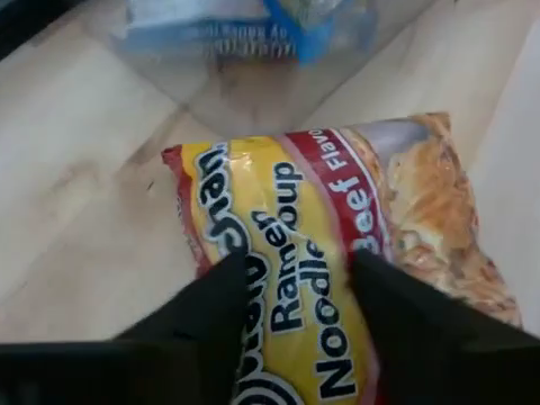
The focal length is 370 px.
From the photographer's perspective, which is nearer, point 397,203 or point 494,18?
point 397,203

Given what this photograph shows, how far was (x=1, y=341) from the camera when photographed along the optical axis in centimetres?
10.3

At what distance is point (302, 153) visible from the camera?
0.102 meters

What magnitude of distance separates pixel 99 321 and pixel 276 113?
0.284 feet

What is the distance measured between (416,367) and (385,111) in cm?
8.7

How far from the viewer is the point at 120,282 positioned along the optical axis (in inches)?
4.29

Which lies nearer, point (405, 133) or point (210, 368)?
point (210, 368)

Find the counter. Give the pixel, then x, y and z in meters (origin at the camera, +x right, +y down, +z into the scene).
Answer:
(37, 192), at (-0.074, -0.003, 0.115)

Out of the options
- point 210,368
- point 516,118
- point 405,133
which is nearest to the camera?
point 210,368

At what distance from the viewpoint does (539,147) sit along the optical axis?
0.127 metres

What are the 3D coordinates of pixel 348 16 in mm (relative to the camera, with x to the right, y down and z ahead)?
(30, -71, 139)

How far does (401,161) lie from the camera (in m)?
0.105

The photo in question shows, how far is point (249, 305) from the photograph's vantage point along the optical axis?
0.292 ft

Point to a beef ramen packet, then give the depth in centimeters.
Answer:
(315,231), 9.5 centimeters

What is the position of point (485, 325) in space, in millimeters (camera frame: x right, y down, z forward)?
(37, 21, 63)

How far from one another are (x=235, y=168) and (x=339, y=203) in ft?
0.097

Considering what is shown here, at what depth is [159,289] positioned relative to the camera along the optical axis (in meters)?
0.109

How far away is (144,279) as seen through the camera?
0.359 feet

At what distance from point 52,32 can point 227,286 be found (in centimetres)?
11.9
